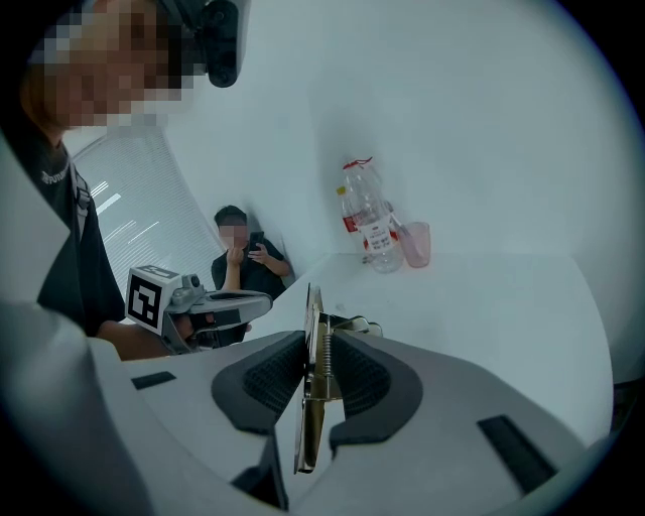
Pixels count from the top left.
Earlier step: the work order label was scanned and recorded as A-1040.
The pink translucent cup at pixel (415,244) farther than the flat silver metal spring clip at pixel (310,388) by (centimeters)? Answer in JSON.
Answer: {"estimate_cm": 25.2}
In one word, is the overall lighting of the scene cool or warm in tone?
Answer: Cool
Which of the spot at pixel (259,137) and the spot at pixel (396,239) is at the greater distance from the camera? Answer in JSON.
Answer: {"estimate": "spot at pixel (259,137)"}
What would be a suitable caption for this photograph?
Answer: A gripper holds a metal object above a white table in a room with two people.
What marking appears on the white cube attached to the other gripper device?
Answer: A black-and-white square marker pattern
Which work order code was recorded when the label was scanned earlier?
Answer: Work order A-1040
